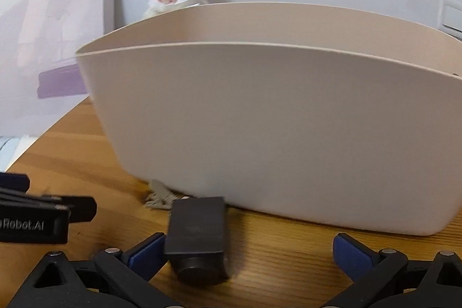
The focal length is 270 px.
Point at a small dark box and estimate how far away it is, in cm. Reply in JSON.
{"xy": [197, 234], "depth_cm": 13.4}
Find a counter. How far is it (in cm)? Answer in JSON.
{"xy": [292, 255], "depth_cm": 15.6}
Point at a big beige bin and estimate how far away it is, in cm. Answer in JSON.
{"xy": [292, 124], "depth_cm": 11.2}
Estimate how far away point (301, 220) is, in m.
0.175
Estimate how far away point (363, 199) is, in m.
0.135
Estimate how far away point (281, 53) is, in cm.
9.1
